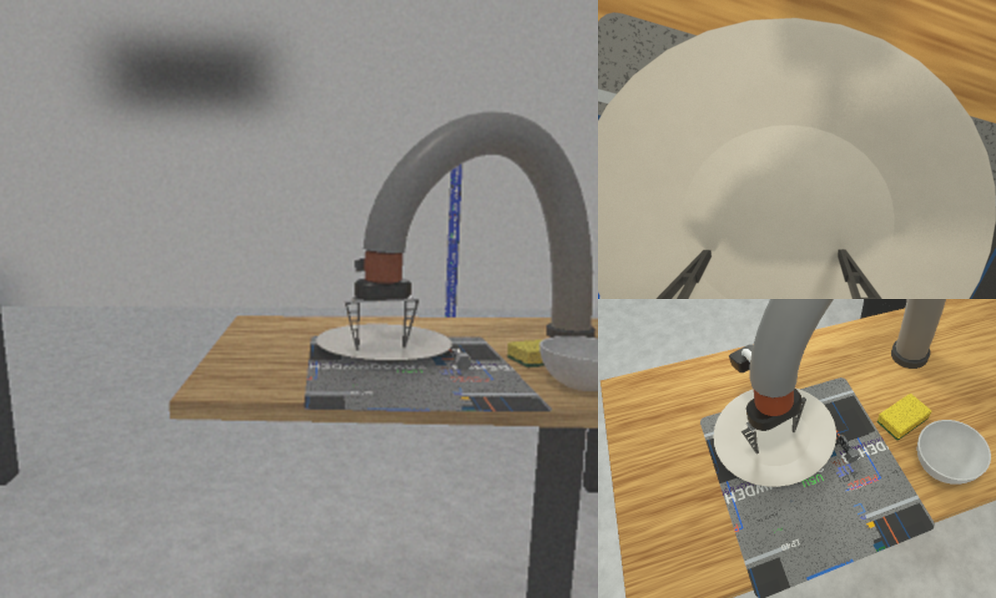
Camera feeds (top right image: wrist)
Report the point-to-point distance between the plate near column 791, row 170 and the surface at column 957, row 24. [cm] Tell me briefly.
Answer:
About 12.7 centimeters.
Is the plate near column 791, row 170 at less than 8 centimeters from the camera? Return a boolean.
Answer:
False
Are the camera and the surface at column 957, row 24 more than 5.3 centimeters apart? Return a boolean.
Answer:
True
depth of the surface at column 949, row 22
[cm] Tell me briefly.
Answer:
12.3 centimeters, roughly.
Along the viewing direction, how far away is the surface at column 959, row 9, in cm? Tell me briefly.
Answer:
12.2 centimeters, roughly.
Depth to the surface at column 915, row 15, please. [cm] Tell me briefly.
Answer:
I'd estimate 12.2 centimeters.
Say how far the surface at column 636, row 1 is from the surface at column 949, row 22. [cm] Tell me briefly.
Answer:
Roughly 17.4 centimeters.
